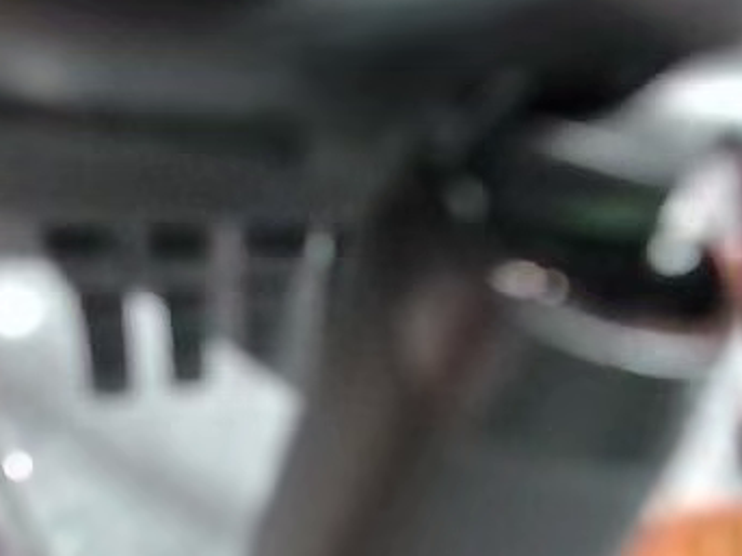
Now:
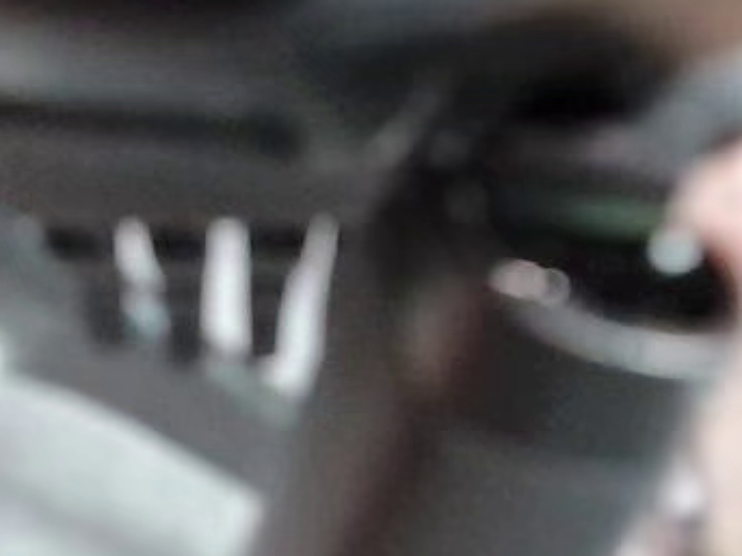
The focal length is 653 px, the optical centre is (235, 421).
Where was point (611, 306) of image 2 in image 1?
on the gripper
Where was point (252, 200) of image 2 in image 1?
on the gripper
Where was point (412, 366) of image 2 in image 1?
on the gripper
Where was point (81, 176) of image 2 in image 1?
on the gripper
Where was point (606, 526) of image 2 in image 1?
on the gripper
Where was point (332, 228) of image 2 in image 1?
on the gripper
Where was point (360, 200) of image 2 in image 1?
on the gripper
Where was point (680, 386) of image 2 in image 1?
on the gripper
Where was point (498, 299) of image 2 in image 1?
on the gripper
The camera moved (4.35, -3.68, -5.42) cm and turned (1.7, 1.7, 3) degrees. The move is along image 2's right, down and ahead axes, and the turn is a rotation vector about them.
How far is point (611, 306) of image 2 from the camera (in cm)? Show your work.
Same point in image 1: it moves with the camera, so can't triangulate
Estimated depth: about 5.9 cm
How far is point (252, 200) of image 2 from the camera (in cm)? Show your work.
Same point in image 1: it moves with the camera, so can't triangulate
Estimated depth: about 6.9 cm
